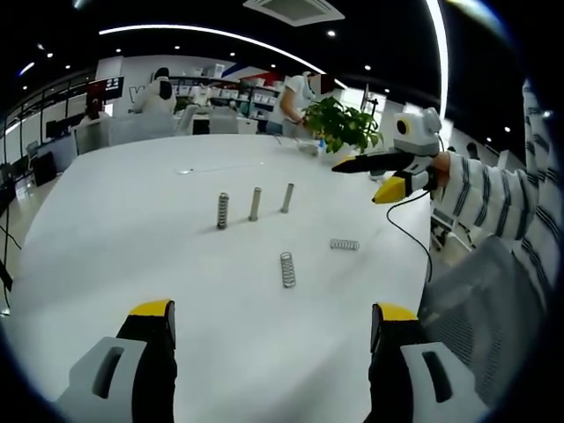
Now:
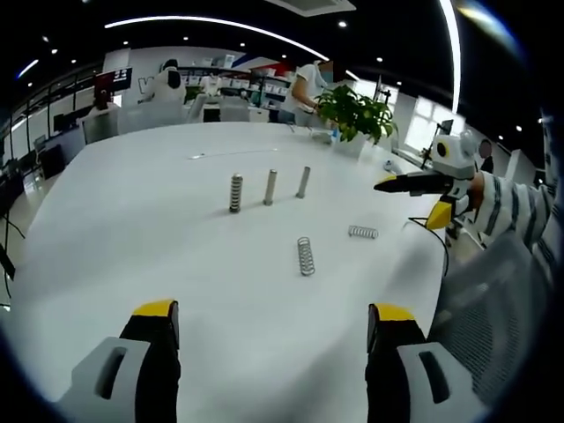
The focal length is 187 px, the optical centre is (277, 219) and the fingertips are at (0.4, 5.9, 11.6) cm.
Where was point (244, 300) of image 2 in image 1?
[232, 313]
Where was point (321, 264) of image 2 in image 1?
[303, 277]
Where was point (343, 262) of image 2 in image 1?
[324, 274]
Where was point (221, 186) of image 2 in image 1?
[209, 203]
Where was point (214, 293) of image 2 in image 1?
[205, 305]
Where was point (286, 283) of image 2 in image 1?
[271, 296]
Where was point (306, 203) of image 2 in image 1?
[290, 217]
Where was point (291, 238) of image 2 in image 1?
[275, 253]
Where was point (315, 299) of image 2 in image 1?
[297, 310]
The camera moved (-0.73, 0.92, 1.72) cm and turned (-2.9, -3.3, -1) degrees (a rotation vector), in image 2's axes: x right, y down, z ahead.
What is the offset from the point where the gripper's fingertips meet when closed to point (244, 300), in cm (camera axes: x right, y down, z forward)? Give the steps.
In image 1: (232, 313)
Lens distortion: too large to triangulate
Depth: about 16.2 cm
Right of the camera: about -3.1 cm
Down from the camera: about 7.6 cm
Offset = (right, down, depth) - fingertips = (-3.1, 7.6, 16.2) - (0.4, 5.9, 11.6) = (-3.5, 1.7, 4.6) cm
Would closing now pinch that exact spot? no
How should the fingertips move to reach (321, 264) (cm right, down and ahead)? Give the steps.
In image 1: (303, 277)
Lens distortion: small
Without the rotation = (303, 277) rotated by (2.9, 3.3, 1) degrees = (313, 268)
Shift in x = 313 - 321 = -8 px, too small to triangulate
Depth: about 21.9 cm
Right of the camera: about 5.4 cm
Down from the camera: about 5.5 cm
Offset = (right, down, depth) - fingertips = (5.4, 5.5, 21.9) - (0.4, 5.9, 11.6) = (5.0, -0.4, 10.3) cm
Would closing now pinch that exact spot? no
